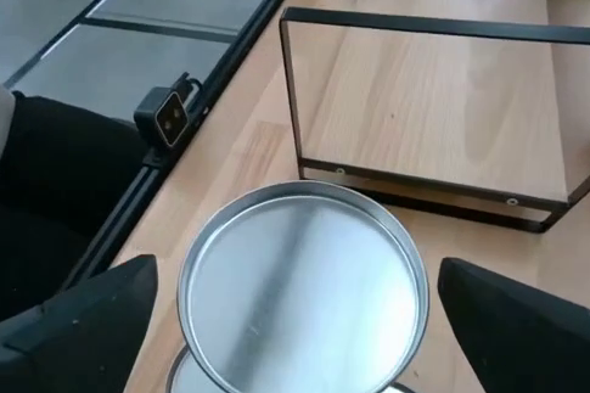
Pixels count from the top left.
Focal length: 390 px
fingertip offset to the top can at (299, 307) (cm): left 0.0, then down 1.1, then back 0.3
